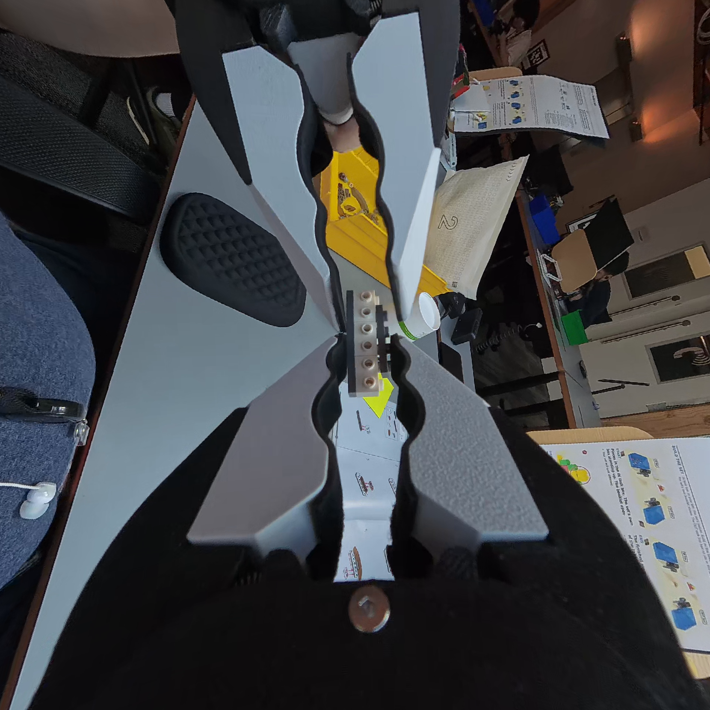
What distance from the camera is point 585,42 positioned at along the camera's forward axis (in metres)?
4.88

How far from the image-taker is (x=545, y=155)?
3048mm

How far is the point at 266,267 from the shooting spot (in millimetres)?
462

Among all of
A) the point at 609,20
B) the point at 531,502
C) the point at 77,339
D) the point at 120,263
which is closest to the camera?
the point at 531,502

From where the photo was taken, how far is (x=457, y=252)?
65.5 centimetres

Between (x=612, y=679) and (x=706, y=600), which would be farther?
(x=706, y=600)

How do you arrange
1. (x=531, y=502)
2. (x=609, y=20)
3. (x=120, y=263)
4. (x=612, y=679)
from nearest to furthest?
(x=612, y=679)
(x=531, y=502)
(x=120, y=263)
(x=609, y=20)

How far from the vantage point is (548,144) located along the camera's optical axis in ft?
11.50

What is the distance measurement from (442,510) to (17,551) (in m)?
0.29

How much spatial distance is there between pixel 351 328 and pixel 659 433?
2963 millimetres

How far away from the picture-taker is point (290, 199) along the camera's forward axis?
13.2 centimetres

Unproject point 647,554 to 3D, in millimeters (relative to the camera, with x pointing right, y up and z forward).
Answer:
(443, -300, 480)

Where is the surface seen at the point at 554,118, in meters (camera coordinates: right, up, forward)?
(0.576, 0.676, 0.979)

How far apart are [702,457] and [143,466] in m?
0.76

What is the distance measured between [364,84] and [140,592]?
153 millimetres

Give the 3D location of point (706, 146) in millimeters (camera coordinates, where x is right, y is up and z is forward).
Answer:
(4642, 2745, 4363)

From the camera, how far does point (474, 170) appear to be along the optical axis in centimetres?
67.2

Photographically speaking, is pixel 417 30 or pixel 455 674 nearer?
pixel 455 674

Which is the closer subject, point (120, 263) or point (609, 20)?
point (120, 263)

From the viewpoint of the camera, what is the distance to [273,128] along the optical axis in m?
0.13

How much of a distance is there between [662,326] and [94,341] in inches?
207.23

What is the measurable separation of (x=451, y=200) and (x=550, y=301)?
5.195ft

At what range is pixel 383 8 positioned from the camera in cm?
11.9
